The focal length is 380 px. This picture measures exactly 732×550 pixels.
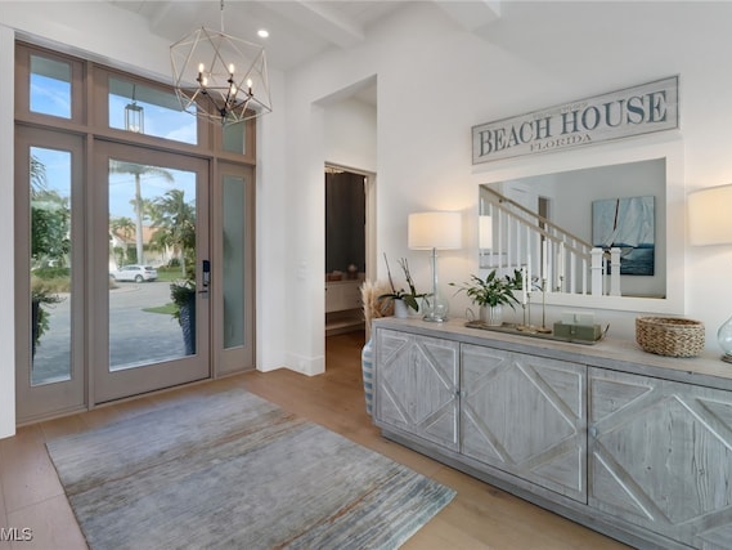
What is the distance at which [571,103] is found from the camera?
2.43 metres

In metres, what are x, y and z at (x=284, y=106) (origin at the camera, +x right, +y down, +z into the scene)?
(-1.00, -2.05, 4.57)

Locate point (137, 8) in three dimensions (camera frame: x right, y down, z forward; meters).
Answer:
(-2.06, -2.39, 3.33)

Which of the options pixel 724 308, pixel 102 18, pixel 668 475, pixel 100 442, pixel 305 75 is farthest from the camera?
pixel 305 75

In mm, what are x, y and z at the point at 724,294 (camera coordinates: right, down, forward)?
(1832, 99, 1986)

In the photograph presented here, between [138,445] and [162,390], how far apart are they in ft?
3.73

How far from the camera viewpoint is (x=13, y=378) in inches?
111

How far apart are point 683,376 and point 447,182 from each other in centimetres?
200

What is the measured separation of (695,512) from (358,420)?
2.11 meters

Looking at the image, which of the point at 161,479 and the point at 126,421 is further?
the point at 126,421

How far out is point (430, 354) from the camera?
2.51 metres

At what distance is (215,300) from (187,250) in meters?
0.61

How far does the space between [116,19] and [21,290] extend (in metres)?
2.48

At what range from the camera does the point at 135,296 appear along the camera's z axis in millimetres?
3591

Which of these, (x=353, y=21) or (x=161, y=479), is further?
(x=353, y=21)

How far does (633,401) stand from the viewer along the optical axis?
1750 millimetres

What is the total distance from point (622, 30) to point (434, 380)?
237 centimetres

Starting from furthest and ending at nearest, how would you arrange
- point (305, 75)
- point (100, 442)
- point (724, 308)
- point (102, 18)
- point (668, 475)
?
point (305, 75) → point (102, 18) → point (100, 442) → point (724, 308) → point (668, 475)

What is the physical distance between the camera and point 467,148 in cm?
295

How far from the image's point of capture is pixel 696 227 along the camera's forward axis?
1851 millimetres

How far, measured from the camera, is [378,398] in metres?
2.81

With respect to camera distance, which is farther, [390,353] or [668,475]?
[390,353]

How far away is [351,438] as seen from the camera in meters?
2.82
